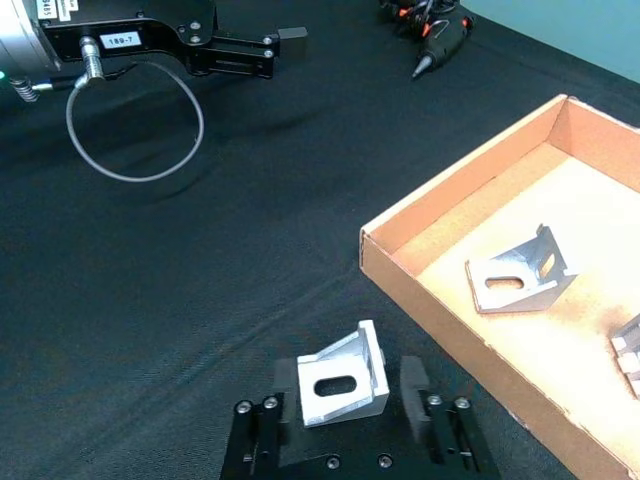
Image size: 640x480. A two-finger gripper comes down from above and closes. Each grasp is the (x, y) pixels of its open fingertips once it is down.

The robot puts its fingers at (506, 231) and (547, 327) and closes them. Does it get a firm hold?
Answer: Yes

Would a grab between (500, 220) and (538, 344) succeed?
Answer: Yes

